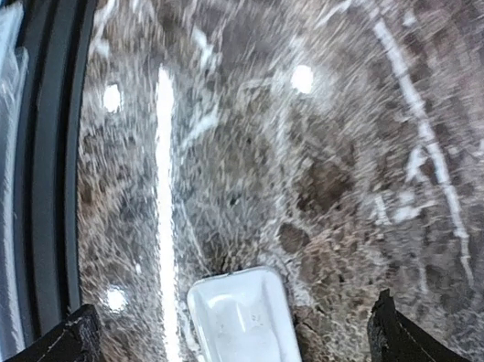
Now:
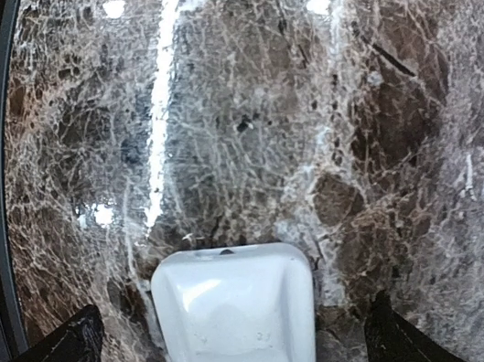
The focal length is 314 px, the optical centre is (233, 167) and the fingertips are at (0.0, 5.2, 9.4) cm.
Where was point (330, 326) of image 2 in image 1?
[305, 320]
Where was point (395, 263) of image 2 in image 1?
[339, 273]
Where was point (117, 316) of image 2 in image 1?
[163, 331]
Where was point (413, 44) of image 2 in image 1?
[330, 135]
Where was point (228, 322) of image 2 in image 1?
[235, 312]
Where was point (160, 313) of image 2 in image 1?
[193, 314]
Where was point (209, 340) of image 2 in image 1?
[224, 325]
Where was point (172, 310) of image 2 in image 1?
[201, 310]
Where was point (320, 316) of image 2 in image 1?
[296, 314]
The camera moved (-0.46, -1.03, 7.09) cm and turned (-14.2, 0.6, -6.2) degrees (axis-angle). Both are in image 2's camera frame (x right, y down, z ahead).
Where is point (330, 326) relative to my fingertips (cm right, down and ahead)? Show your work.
Same point in image 1: (305, 320)
Lens distortion: noticeable, but triangulation still works here
With the camera's turn undone = (305, 320) rotated by (14.2, -0.6, 6.2) degrees = (284, 238)
Shift in y = 238 - 326 = -88 px
Pixels from centre = 238 - 167 = 71 px
Depth = (focal length * move down - pixels from centre * move ahead) / shift = (314 * (-1.03) - 71 * 7.09) / (-88) = (-323.42 - 503.39) / (-88) = -826.81 / (-88) = 9.4 cm
Right of the camera ≈ 3.3 cm
Down from the camera ≈ 5.4 cm
Offset = (right, down, depth) - fingertips = (3.3, 5.4, 9.4) - (0.0, 5.2, 9.4) = (3.3, 0.2, 0.0) cm
Would closing now pinch that exact spot? maybe
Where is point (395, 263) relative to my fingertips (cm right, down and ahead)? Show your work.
Same point in image 1: (339, 273)
Lens distortion: too large to triangulate
Depth by eye ≈ 9.4 cm
Right of the camera ≈ 5.6 cm
Down from the camera ≈ 3.3 cm
Offset = (right, down, depth) - fingertips = (5.6, 3.3, 9.4) - (0.0, 5.2, 9.4) = (5.6, -1.9, 0.0) cm
Would closing now pinch that exact spot? no
